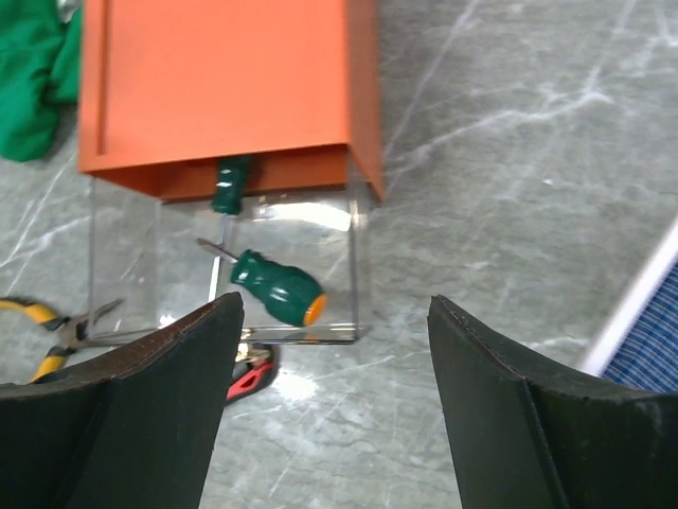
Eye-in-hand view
[INFO] Euclidean the point at column 175, row 319–the point at column 489, row 28 (metres): 0.376
[INFO] Euclidean distance the point at column 360, row 340 to the point at column 306, row 161 (metres): 0.151
[INFO] the point at column 175, row 319 depth (from camera) (metres): 0.382
